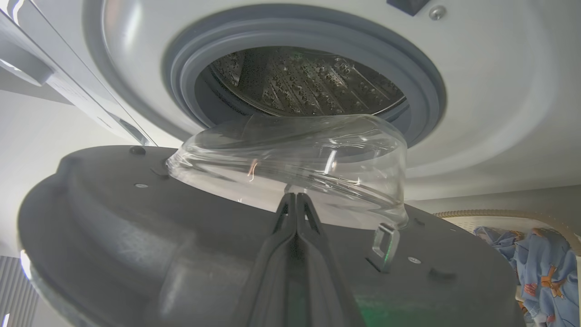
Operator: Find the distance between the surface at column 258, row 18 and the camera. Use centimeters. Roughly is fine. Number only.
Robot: 16
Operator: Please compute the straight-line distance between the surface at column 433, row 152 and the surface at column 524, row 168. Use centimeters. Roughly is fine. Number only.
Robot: 12
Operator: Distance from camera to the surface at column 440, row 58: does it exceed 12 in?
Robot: no
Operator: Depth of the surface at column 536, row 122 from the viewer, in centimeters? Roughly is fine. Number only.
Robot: 21
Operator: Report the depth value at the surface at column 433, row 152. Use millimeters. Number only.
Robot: 317
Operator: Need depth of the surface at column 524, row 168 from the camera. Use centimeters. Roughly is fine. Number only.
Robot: 29
